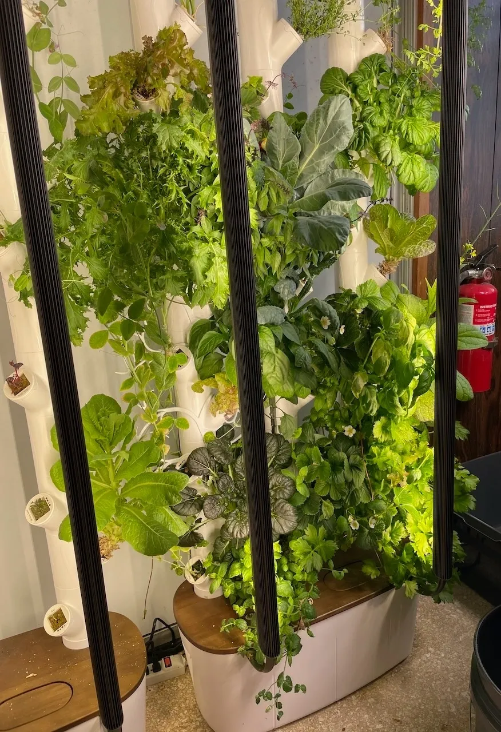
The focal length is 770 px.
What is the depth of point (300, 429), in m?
1.761
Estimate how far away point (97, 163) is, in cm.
143.9
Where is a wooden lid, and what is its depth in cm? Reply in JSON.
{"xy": [219, 609], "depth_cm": 175.0}
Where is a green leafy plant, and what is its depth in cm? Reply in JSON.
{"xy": [127, 483], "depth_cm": 154.9}
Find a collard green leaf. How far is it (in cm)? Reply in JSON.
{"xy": [324, 137], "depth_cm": 155.5}
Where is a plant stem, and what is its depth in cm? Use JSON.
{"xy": [148, 590], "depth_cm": 196.1}
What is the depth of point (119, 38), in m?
1.671
